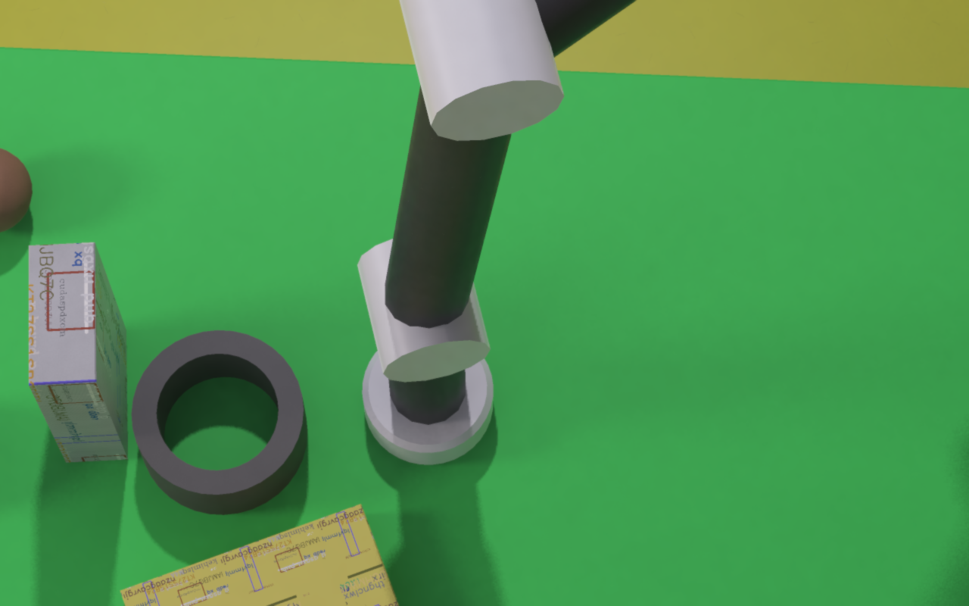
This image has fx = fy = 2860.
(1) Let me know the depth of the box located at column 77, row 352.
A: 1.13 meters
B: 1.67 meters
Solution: B: 1.67 meters
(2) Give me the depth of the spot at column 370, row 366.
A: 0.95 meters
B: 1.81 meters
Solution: B: 1.81 meters
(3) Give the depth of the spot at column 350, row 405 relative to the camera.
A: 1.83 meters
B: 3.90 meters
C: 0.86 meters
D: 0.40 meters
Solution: A: 1.83 meters
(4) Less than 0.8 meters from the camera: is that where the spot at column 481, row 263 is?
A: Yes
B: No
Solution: B: No
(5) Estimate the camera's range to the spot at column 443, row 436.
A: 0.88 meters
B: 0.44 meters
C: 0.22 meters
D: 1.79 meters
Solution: D: 1.79 meters
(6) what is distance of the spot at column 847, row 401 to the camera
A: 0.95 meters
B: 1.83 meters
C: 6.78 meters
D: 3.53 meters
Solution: B: 1.83 meters
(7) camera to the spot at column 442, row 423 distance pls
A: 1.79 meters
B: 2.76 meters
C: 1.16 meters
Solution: A: 1.79 meters
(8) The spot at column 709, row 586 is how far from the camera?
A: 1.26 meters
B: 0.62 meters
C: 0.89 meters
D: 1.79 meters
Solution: D: 1.79 meters
